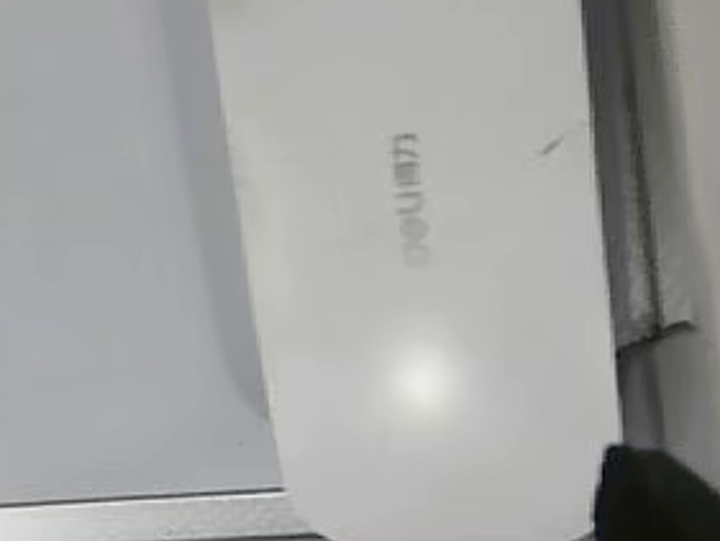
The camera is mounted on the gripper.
> What's the depth to the whole eraser at (406, 165)?
A. 64 mm
B. 213 mm
C. 117 mm
B
> What's the depth to the surface at (60, 378)?
A. 269 mm
B. 961 mm
C. 143 mm
D. 509 mm
A
> What's the depth to the surface at (608, 344)?
A. 383 mm
B. 216 mm
B
> What's the depth to the surface at (705, 275)?
A. 965 mm
B. 253 mm
C. 494 mm
B
> What's the depth to the surface at (621, 183)?
A. 133 mm
B. 238 mm
C. 41 mm
D. 74 mm
B
> What's the depth to the surface at (147, 283)?
A. 135 mm
B. 262 mm
B
> In the actual world, the whole eraser at (406, 165) is how far from the surface at (682, 55)?
A. 214 mm
B. 37 mm
C. 119 mm
D. 66 mm
D
